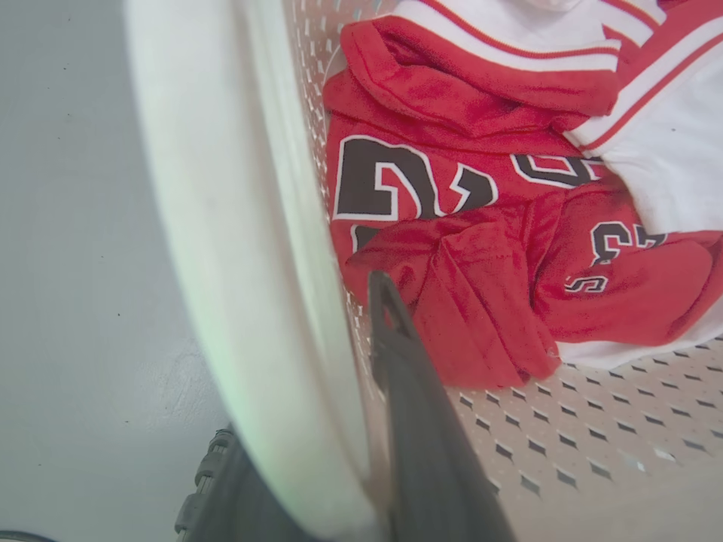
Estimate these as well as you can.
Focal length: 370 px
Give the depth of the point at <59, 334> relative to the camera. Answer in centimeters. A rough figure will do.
about 24 cm
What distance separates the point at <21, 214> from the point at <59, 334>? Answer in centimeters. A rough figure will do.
about 8 cm
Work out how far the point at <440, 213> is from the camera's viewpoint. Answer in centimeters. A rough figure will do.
about 19 cm
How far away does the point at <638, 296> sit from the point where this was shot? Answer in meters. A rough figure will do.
about 0.18 m
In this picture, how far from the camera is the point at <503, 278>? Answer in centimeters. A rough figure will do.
about 19 cm
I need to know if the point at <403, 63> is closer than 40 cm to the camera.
yes
